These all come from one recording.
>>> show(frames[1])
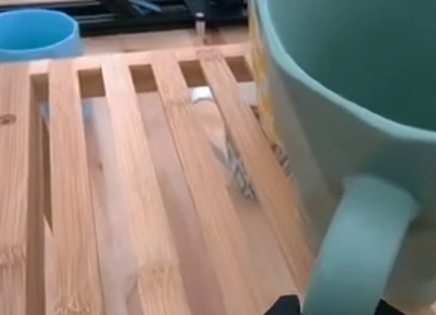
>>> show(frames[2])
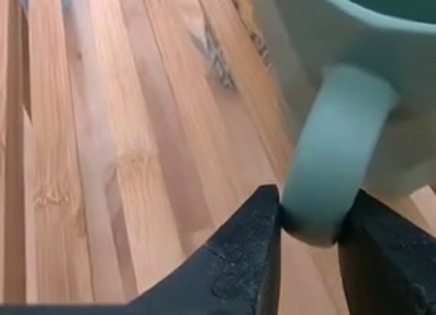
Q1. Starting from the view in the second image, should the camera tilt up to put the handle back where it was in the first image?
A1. yes

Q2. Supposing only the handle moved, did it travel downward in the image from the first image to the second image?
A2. no

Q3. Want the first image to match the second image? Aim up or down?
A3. down

